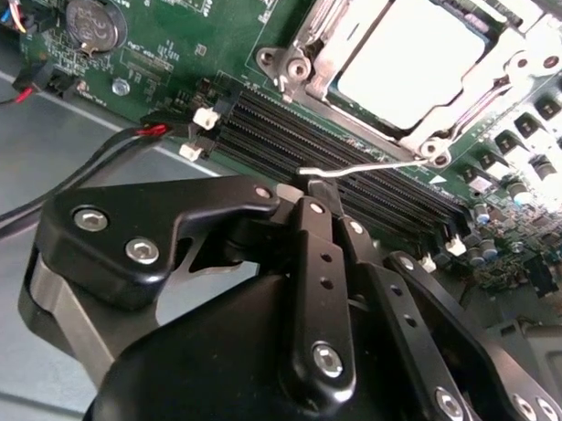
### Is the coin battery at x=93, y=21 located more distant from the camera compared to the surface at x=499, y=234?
no

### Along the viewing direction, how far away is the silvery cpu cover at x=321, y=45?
13.7cm

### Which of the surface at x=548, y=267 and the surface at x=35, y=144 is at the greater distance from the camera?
the surface at x=548, y=267

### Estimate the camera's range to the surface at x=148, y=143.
13.8cm

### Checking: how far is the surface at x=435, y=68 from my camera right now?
13.5cm

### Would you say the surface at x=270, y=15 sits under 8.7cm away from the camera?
no

